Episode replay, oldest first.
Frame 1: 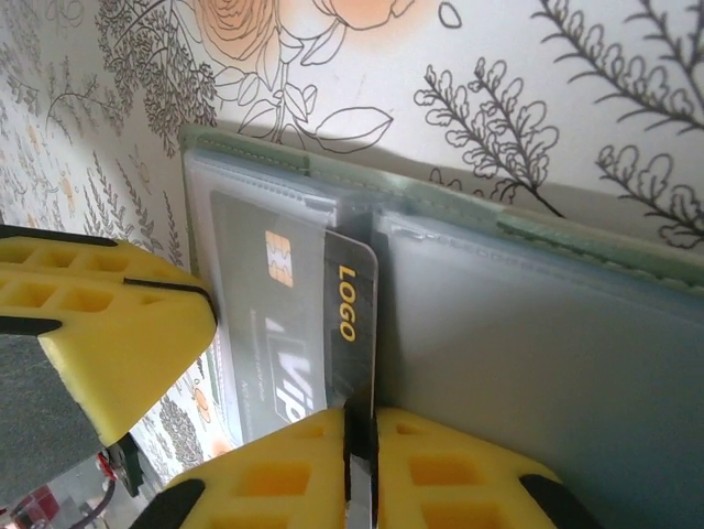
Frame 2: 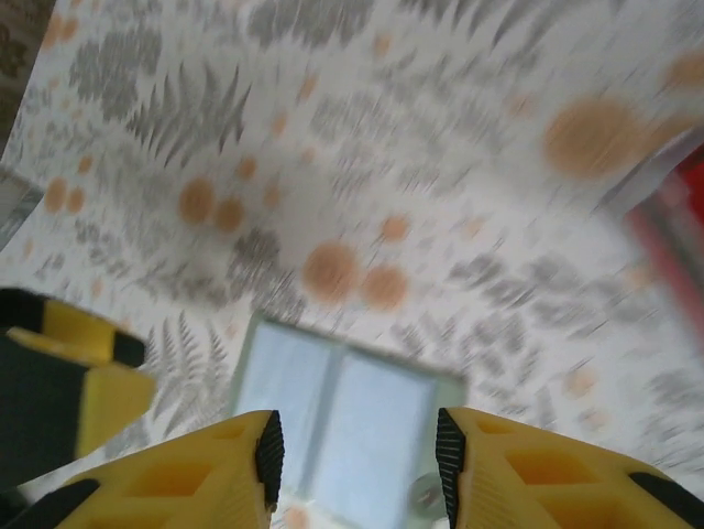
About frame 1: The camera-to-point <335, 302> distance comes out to 8.7 cm.
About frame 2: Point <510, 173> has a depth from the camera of 24.8 cm.
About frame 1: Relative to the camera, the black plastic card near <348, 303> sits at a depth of 8.4 cm.
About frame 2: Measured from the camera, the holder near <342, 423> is 26.4 cm away.
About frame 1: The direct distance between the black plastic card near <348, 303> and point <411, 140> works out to 3.3 cm.
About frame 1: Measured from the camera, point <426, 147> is 7.2 cm away.
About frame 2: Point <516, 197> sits 24.4 cm from the camera.
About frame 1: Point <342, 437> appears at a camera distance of 7.6 cm.
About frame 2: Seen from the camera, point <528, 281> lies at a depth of 23.5 cm.
